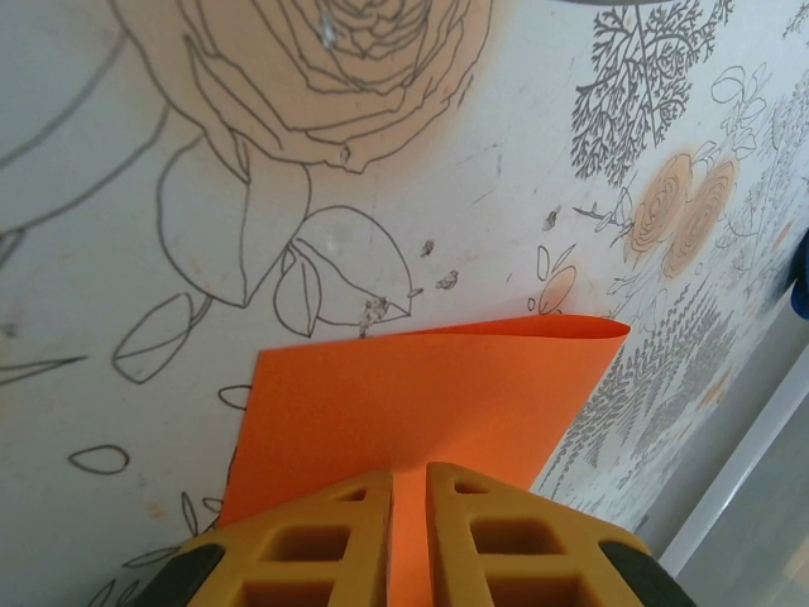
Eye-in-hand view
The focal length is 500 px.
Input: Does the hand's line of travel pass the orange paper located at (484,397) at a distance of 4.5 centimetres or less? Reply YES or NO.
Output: YES.
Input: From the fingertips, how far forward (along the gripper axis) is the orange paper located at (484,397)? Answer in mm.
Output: About 10 millimetres along the axis.
